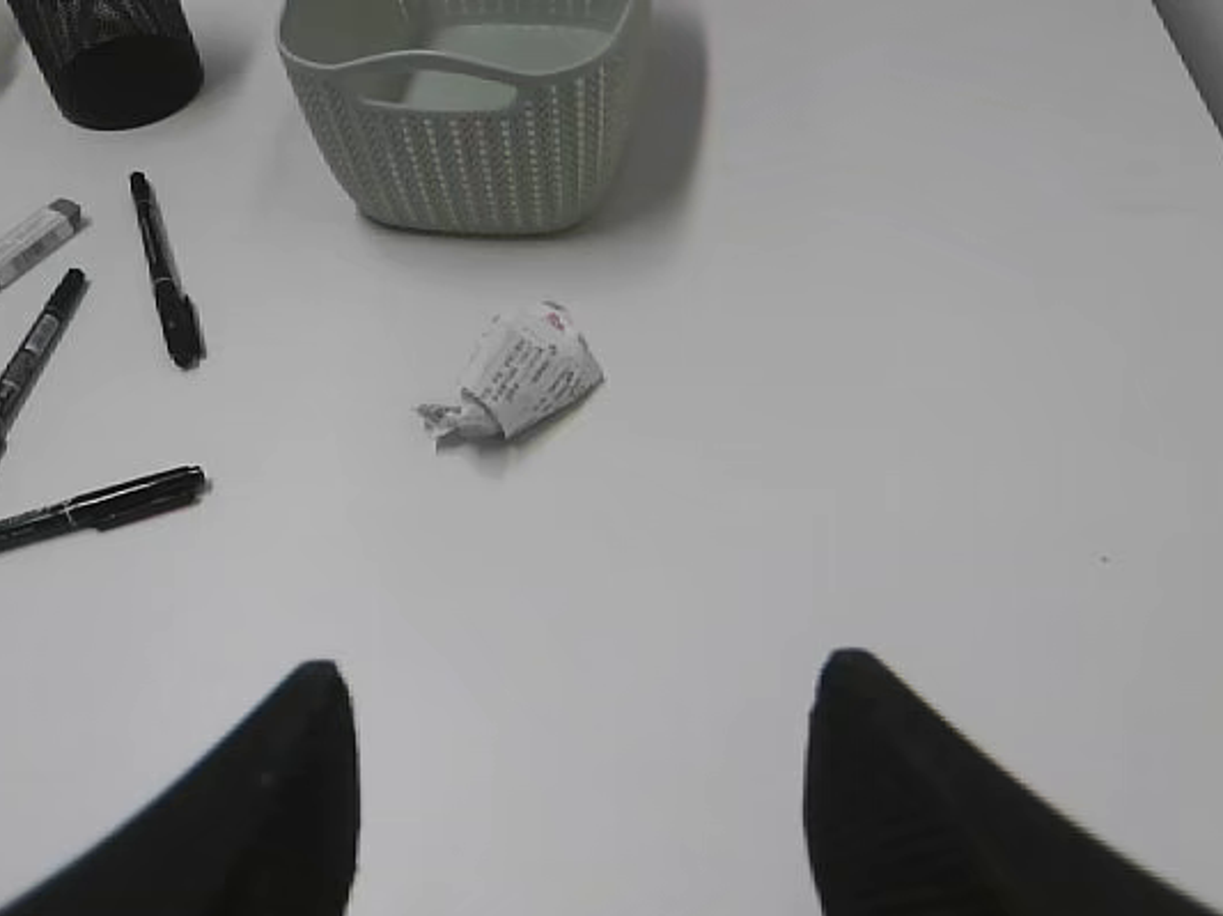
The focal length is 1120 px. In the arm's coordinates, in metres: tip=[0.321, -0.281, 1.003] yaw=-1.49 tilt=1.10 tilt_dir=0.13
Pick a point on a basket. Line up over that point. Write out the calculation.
Basket: pixel (462, 115)
Going straight down, the gripper lands: below the image
Offset right in the image ≈ -0.057 m
Offset up in the image ≈ 0.352 m
Image right, in the arm's axes = (cos(yaw), sin(yaw)) = (cos(-1.49), sin(-1.49)) = (0.081, -0.997)
Image up, in the arm's axes = (-sin(yaw), cos(yaw)) = (0.997, 0.081)
Move = offset right × image right + offset up × image up = -0.057 × (0.081, -0.997) + 0.352 × (0.997, 0.081) = (0.346, 0.085) m
Target = tip + move = (0.321, -0.281) + (0.346, 0.085) = (0.667, -0.196) m
Length of the move = √(0.346² + 0.085²) = 0.356 m
Already lined up (within 0.02 m)? 0.356 ≥ 0.02, so no
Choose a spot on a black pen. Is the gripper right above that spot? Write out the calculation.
Black pen: pixel (175, 311)
Going straight down, the gripper lands: below the image
Offset right in the image ≈ -0.188 m
Offset up in the image ≈ 0.314 m
Image right, in the arm's axes = (cos(yaw), sin(yaw)) = (cos(-1.49), sin(-1.49)) = (0.081, -0.997)
Image up, in the arm's axes = (-sin(yaw), cos(yaw)) = (0.997, 0.081)
Move = offset right × image right + offset up × image up = -0.188 × (0.081, -0.997) + 0.314 × (0.997, 0.081) = (0.298, 0.213) m
Target = tip + move = (0.321, -0.281) + (0.298, 0.213) = (0.619, -0.068) m
Length of the move = √(0.298² + 0.213²) = 0.366 m
Lined up (within 0.02 m)? 0.366 ≥ 0.02, so no
